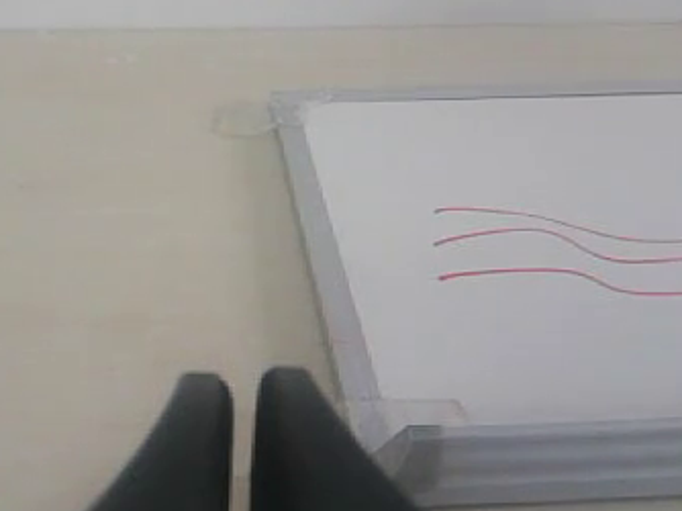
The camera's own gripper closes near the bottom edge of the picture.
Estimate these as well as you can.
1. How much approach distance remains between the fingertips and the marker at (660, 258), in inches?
Looks like 12.5 in.
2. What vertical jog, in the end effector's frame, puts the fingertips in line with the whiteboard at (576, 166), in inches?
It's 3.3 in down.
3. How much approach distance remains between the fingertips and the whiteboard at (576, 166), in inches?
Looks like 15.6 in.
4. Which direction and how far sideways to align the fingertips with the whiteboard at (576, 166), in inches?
Roughly 6.6 in right for the whiteboard at (576, 166).
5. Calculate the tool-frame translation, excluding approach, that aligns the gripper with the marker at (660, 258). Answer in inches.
Go 7.2 in right and 4.0 in down.
